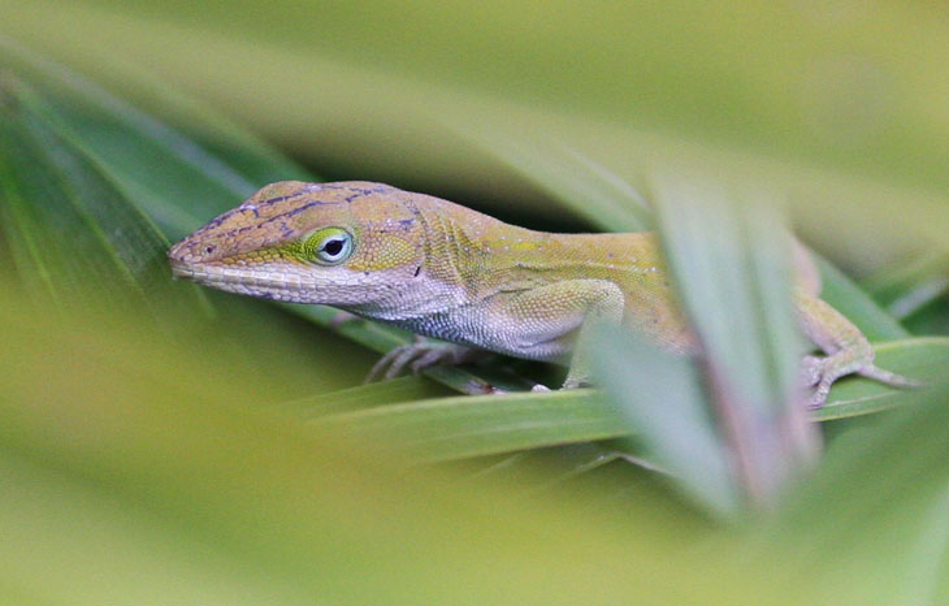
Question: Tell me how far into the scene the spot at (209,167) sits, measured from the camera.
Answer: 10.1 cm

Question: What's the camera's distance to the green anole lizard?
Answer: 10.4 cm

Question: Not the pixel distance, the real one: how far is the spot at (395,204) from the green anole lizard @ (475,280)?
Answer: 1.1 cm

